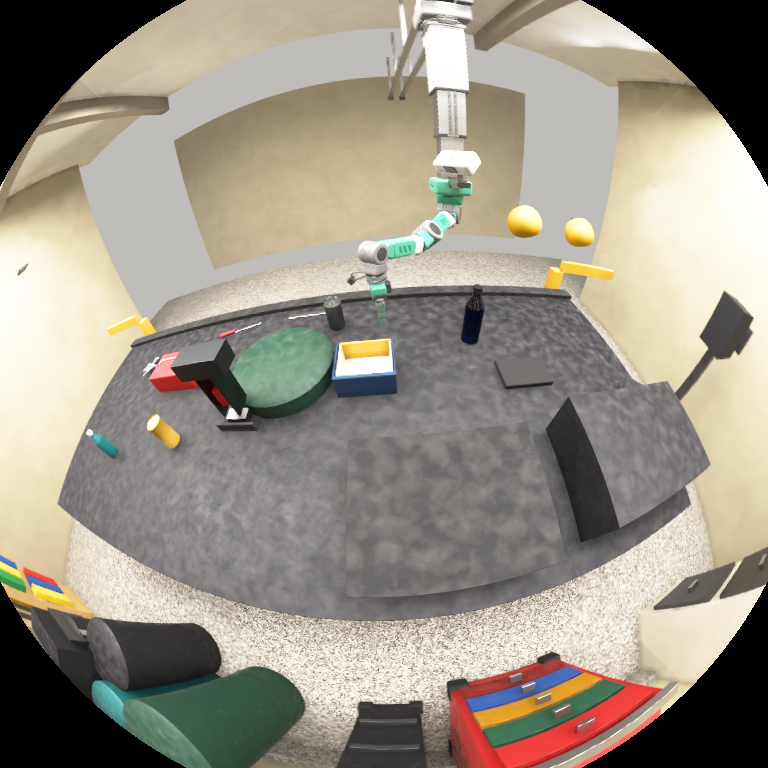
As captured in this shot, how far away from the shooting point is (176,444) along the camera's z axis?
0.799 metres

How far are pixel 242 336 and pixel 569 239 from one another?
2094 mm

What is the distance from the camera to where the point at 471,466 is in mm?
566

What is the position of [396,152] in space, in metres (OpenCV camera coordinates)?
(0.209, -3.866, 3.131)

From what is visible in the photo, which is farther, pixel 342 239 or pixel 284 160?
pixel 342 239

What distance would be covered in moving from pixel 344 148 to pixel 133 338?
437.1 cm

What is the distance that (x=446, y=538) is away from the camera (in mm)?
463

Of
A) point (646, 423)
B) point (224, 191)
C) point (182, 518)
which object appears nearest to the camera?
point (646, 423)

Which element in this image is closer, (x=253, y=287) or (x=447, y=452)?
(x=447, y=452)

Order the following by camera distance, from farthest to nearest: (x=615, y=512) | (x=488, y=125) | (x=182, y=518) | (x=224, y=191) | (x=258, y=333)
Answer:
(x=224, y=191)
(x=488, y=125)
(x=258, y=333)
(x=182, y=518)
(x=615, y=512)

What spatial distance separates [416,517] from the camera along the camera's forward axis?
0.500m

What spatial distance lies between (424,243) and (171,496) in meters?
1.316

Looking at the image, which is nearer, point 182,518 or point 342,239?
point 182,518

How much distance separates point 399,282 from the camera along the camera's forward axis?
119.38 inches

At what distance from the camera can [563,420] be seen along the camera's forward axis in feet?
2.125

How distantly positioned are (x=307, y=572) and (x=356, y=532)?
23.0cm

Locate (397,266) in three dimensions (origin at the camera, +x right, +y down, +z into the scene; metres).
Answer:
(0.188, -1.634, 3.366)

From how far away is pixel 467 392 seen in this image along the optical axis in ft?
2.900

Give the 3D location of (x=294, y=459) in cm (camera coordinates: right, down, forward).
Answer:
(-28.0, 23.7, 76.0)

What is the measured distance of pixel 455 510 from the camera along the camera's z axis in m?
0.502

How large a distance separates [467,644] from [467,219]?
563.9 centimetres

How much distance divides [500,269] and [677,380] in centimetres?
273.4

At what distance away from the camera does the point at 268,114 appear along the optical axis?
2.312m
